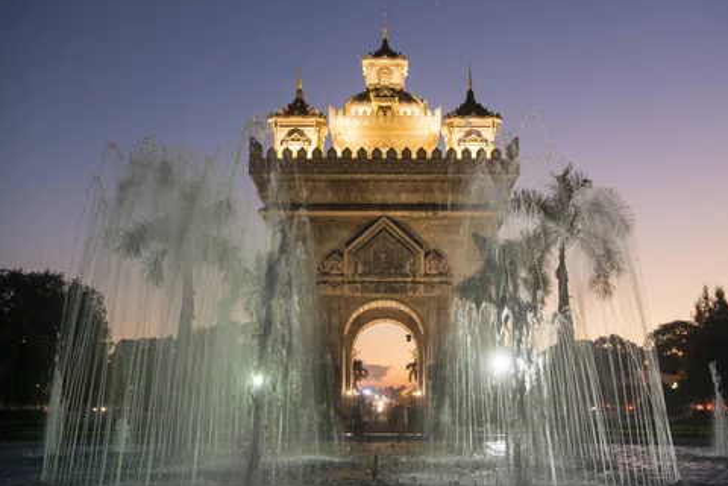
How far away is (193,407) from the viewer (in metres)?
26.0

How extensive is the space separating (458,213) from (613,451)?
1277cm

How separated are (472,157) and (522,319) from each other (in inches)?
745

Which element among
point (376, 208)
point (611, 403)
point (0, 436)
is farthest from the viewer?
point (611, 403)

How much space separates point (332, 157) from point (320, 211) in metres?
2.61

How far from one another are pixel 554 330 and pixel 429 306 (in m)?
7.72

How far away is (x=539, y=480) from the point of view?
13.3 m

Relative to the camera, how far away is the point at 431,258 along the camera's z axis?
3053 cm

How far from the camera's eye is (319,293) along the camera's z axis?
30.2 metres

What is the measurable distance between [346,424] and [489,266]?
872 cm

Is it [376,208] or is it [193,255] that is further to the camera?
[376,208]

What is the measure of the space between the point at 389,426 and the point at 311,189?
11670 mm

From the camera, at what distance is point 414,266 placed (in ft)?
99.9

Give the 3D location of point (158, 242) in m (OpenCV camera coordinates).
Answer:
(-7.14, -0.03, 24.95)

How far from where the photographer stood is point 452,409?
2840 cm

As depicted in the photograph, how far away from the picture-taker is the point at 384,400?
7216 centimetres

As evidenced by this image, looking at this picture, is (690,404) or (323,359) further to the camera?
(690,404)

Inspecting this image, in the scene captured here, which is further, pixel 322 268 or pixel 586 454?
pixel 322 268

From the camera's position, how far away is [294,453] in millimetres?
21791

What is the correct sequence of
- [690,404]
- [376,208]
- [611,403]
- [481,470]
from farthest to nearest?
[611,403]
[690,404]
[376,208]
[481,470]

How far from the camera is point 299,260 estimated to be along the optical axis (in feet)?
98.9

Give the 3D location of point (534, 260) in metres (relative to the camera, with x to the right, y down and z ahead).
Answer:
(6.09, 0.62, 25.08)

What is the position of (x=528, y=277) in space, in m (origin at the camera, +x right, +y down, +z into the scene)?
(6.03, 1.25, 25.74)
